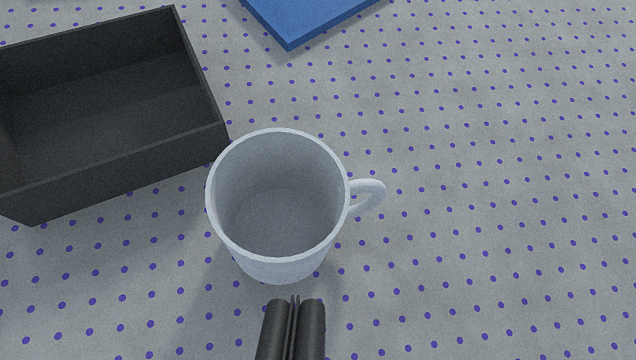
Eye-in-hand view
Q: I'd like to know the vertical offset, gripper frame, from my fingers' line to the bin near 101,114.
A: up: 0.1 cm
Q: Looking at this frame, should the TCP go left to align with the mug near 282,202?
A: yes
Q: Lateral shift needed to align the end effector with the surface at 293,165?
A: left: 1.8 cm
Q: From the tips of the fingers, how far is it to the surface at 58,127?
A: 32.6 cm
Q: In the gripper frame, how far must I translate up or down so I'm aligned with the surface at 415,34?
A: up: 6.4 cm
